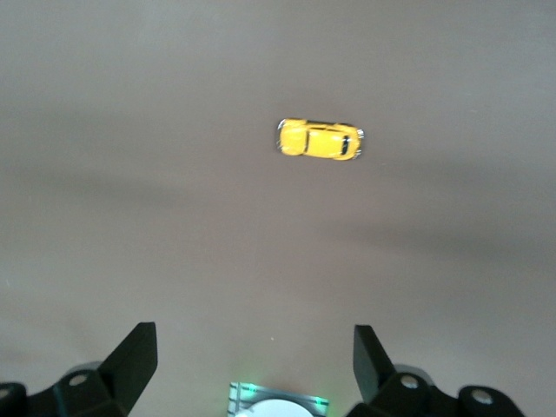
estimated width of the car at pixel x=301, y=136 - 46 mm.
the car at pixel x=301, y=136 actual length - 109 mm.
